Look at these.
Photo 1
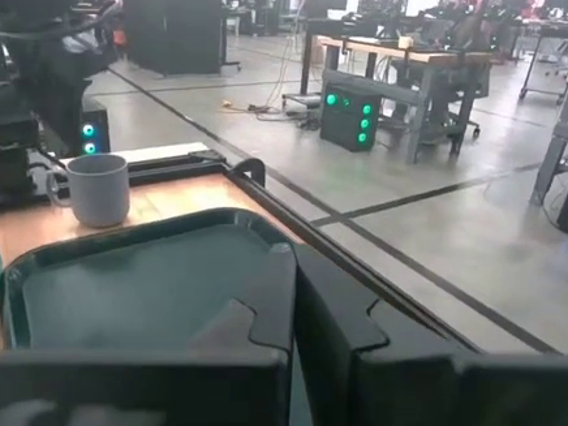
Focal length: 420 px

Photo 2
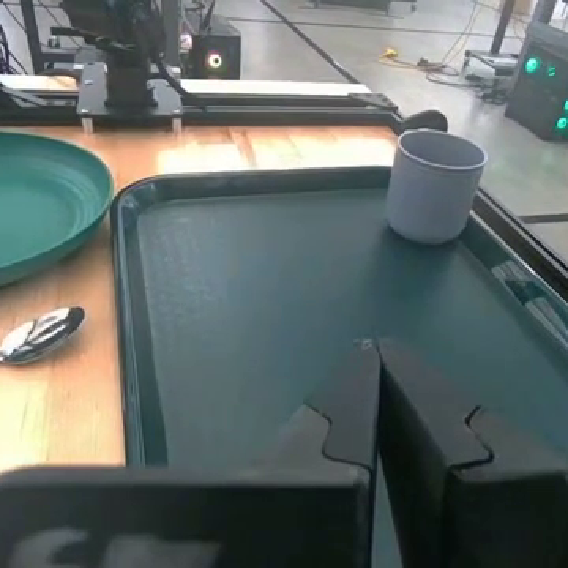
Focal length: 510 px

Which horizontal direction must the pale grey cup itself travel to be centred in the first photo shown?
right

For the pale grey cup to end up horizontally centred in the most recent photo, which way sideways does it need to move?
left

